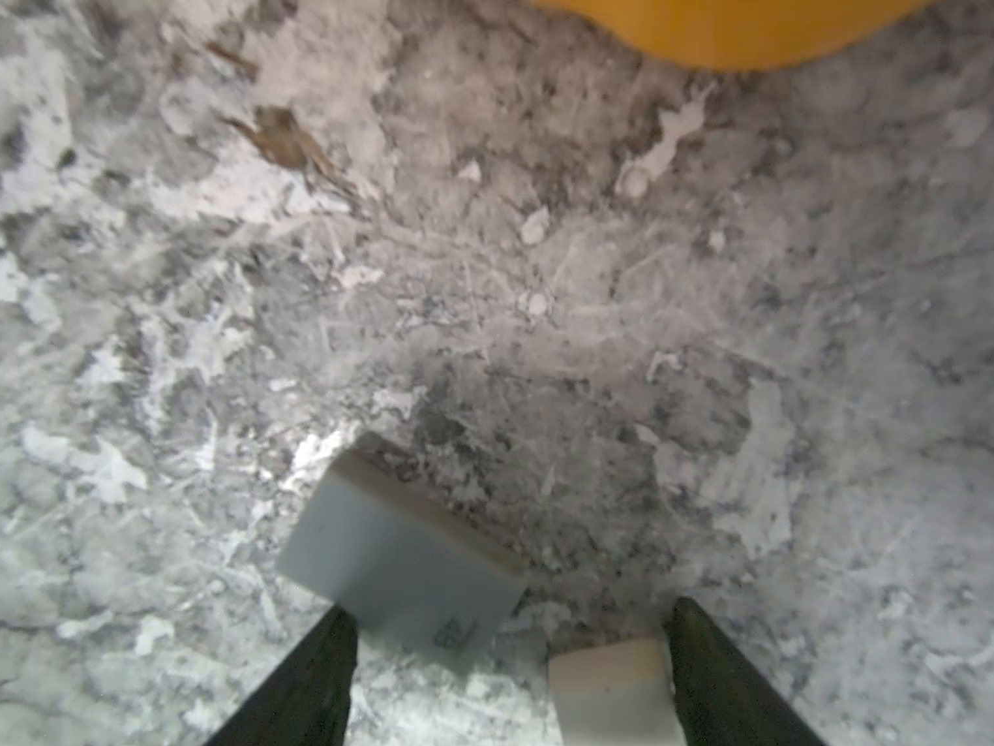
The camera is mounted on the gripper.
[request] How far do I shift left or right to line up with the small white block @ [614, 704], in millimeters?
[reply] 20mm right
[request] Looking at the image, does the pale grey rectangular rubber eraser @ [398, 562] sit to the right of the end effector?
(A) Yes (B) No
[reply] (B) No
